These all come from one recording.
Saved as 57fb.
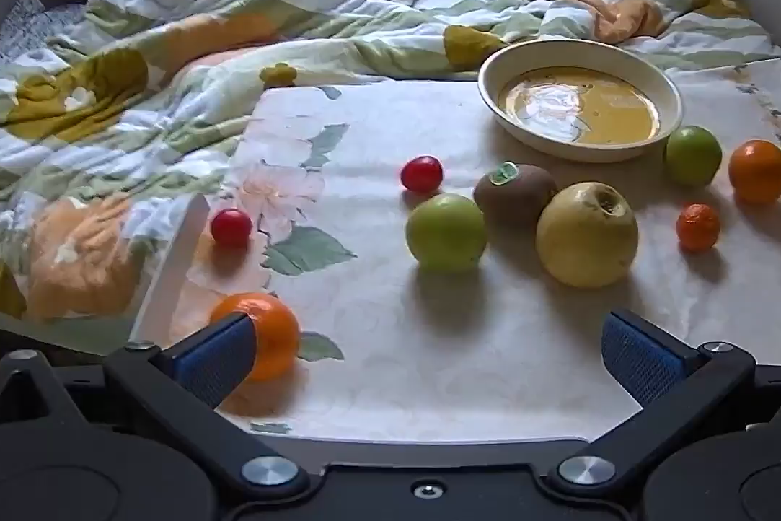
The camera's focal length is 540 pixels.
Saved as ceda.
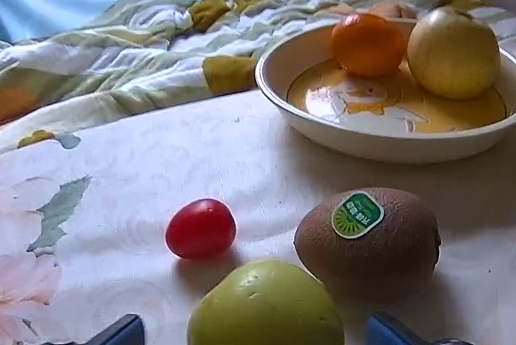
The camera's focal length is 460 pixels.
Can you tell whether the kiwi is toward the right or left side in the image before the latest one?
right

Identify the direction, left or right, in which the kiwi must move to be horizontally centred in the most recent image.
left

